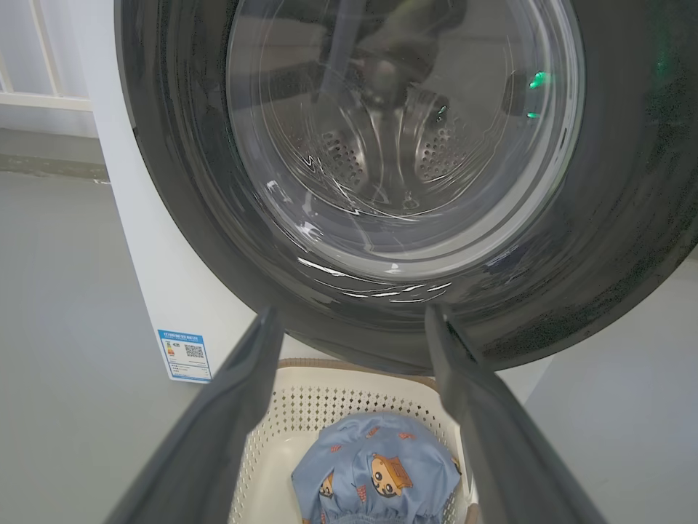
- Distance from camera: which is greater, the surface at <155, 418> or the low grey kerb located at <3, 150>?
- I think the low grey kerb located at <3, 150>.
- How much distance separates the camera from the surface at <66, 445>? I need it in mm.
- Estimated at 510 millimeters.
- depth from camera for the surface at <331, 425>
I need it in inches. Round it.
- Roughly 20 inches from the viewpoint.
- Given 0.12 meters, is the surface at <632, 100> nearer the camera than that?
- nope
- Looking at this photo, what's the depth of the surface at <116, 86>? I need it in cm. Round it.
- It's 34 centimeters away.
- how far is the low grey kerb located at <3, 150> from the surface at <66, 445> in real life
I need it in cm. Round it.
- approx 126 centimeters
